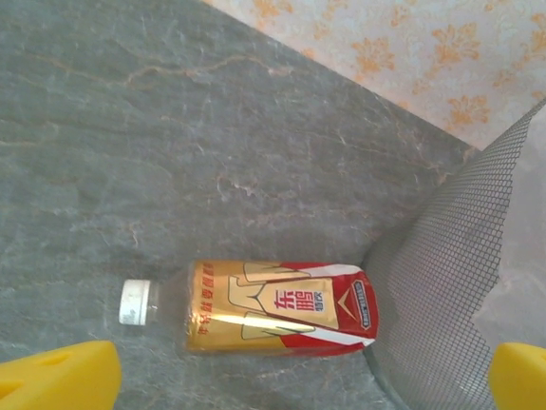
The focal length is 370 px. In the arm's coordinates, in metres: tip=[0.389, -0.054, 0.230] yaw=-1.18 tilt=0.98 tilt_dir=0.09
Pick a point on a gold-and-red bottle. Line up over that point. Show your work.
Gold-and-red bottle: pixel (275, 309)
Spot straight below the gripper: (190, 391)
Error right in the image ≈ 0.043 m
Error up in the image ≈ 0.049 m
Image right, in the arm's axes = (cos(yaw), sin(yaw)) = (cos(-1.18), sin(-1.18)) = (0.381, -0.925)
Image up, in the arm's axes = (-sin(yaw), cos(yaw)) = (0.925, 0.381)
Move = error right · image right + error up · image up = 0.043 · (0.381, -0.925) + 0.049 · (0.925, 0.381) = (0.062, -0.021) m
Goal = tip + move = (0.389, -0.054) + (0.062, -0.021) = (0.451, -0.075) m
Length of the move = √(0.062² + (-0.021)²) = 0.065 m
Lined up before moving (within 0.02 m)? 0.065 ≥ 0.02, so no
